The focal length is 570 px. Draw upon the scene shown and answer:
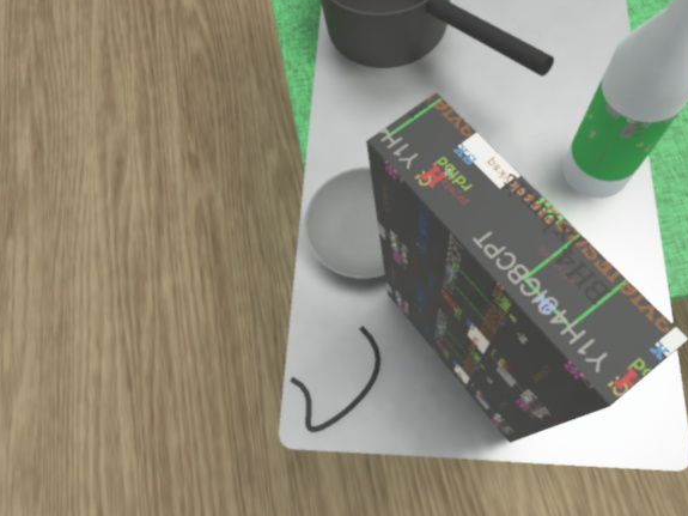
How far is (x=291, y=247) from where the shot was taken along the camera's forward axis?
159.5cm

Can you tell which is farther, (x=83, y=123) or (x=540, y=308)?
(x=83, y=123)

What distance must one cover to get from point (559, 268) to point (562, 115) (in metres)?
0.45

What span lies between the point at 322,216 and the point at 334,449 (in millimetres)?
257

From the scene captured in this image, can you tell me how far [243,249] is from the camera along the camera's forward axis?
1609 mm

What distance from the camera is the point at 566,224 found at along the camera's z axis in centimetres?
31.1

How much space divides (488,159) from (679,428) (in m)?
0.40

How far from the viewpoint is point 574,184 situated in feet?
2.12

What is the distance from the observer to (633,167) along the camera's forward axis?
0.59m

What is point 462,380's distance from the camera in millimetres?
569

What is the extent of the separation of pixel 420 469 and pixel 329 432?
33.46 inches

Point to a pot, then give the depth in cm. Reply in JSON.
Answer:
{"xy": [408, 25], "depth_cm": 67.8}

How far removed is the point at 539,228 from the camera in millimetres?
312

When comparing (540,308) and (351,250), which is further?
(351,250)

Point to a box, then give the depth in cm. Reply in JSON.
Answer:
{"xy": [505, 279], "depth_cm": 30.4}

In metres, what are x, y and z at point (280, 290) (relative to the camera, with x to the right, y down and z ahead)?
(-0.172, 0.088, 1.553)

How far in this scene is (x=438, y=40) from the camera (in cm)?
74.2

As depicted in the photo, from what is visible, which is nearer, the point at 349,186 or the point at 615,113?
the point at 615,113

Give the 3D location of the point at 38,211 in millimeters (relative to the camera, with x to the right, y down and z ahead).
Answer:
(-914, -140, 1731)
